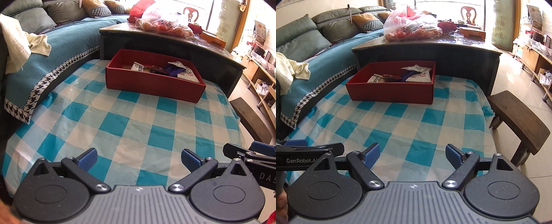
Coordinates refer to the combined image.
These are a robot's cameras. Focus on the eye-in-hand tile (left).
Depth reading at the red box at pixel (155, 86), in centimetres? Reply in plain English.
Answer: 34.7 centimeters.
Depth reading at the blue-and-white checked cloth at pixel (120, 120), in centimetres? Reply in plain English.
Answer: 29.7 centimeters.
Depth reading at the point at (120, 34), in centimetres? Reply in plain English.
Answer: 41.7 centimeters.
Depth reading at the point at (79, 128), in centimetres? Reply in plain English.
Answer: 26.6 centimeters.
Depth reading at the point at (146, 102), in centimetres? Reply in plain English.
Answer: 34.8 centimeters.
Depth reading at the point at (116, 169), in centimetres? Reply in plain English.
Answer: 22.3 centimeters.
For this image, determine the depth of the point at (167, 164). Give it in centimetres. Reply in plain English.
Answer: Somewhere near 24.0 centimeters.
